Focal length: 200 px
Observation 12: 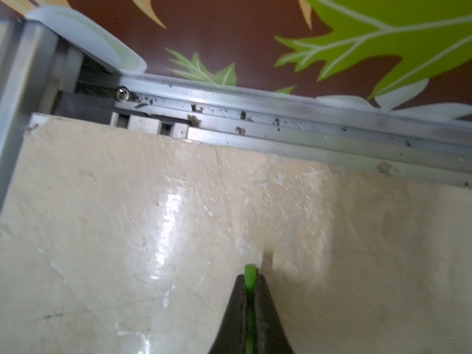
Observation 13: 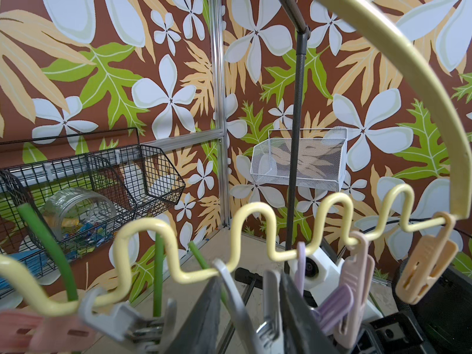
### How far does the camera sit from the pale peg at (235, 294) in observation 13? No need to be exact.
About 9 centimetres

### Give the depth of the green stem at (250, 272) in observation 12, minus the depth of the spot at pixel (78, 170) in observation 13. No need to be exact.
-32 centimetres

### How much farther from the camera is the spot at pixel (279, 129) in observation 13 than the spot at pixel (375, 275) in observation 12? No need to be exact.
59 centimetres

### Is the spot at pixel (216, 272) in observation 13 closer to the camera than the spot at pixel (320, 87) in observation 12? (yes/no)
Yes

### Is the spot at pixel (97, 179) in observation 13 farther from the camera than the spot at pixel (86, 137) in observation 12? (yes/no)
Yes

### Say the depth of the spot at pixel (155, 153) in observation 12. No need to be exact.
About 11 centimetres

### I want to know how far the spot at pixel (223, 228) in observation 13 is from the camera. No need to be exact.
About 87 centimetres

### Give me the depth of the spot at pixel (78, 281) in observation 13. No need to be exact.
About 48 centimetres

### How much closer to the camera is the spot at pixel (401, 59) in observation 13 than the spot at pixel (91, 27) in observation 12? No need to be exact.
4 centimetres

